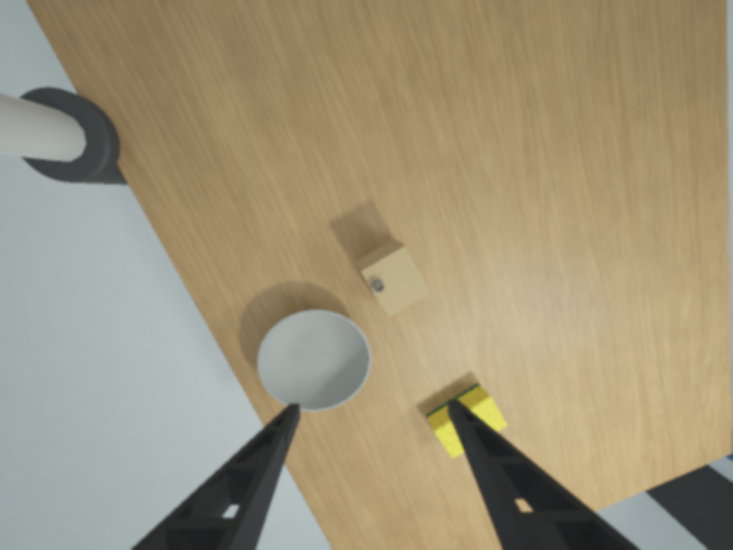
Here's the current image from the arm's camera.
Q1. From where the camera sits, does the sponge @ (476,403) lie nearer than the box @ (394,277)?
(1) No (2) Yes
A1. 1

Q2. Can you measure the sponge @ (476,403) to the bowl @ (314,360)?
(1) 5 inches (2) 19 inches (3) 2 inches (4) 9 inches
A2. 4

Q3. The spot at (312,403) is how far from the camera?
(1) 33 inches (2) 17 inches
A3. 2

